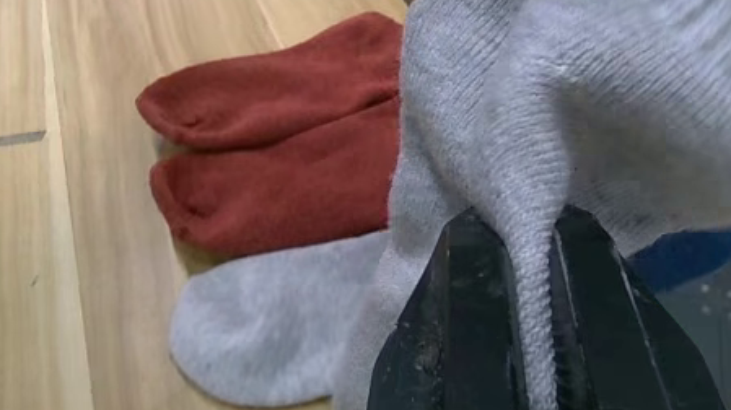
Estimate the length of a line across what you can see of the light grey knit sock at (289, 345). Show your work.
Real span ≈ 7.1 cm
Opposite edges: (271, 252), (300, 403)
Span in the image = √((300 − 271)² + (403 − 252)²) = 154 px
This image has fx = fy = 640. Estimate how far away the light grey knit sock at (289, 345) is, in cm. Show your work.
Distance = focal length × real span ÷ span in the image = 640 × 7.1 ÷ 154 = 29.5 cm
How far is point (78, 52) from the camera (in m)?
0.40
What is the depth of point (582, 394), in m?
0.06
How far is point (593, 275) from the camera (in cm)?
7.0
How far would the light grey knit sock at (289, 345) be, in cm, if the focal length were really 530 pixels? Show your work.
Distance = focal length × real span ÷ span in the image = 530 × 7.1 ÷ 154 = 24.4 cm
